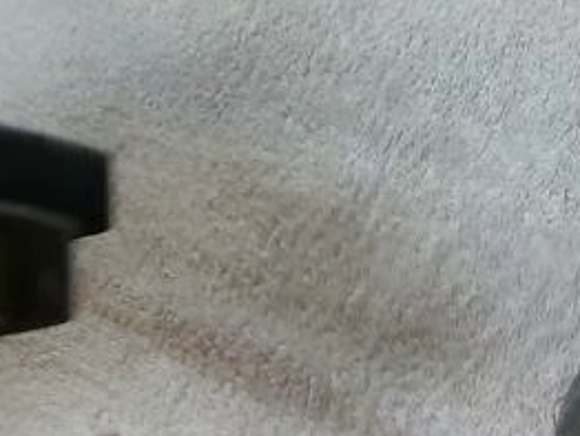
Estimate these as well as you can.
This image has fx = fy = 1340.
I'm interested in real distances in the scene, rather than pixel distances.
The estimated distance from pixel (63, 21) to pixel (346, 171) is 7.8 inches.
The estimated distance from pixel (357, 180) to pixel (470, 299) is 2.9 inches.
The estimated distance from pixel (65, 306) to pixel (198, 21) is 12.5 inches.
